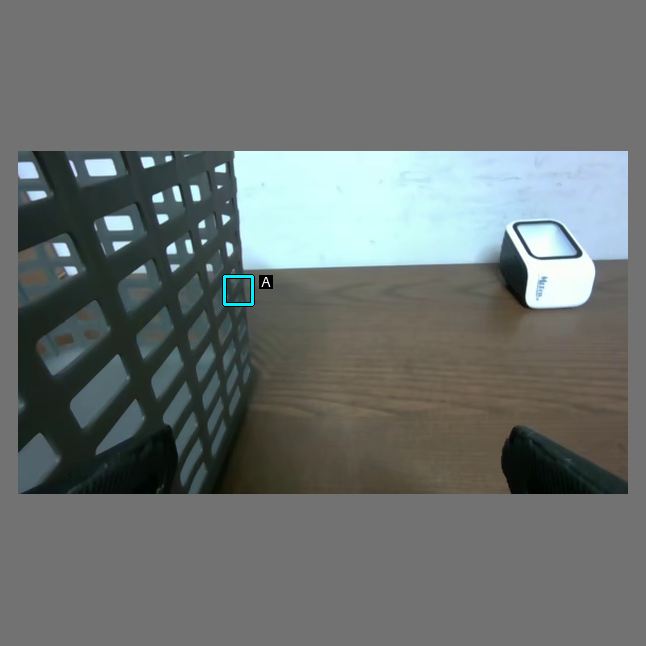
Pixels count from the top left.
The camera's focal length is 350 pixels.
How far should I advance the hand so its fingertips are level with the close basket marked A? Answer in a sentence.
Projected onto the approach axis, the distance from the fingertips to the close basket marked A comes to 17.9 centimeters.

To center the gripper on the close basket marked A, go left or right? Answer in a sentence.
For alignment with the close basket marked A, the direction of travel is left.

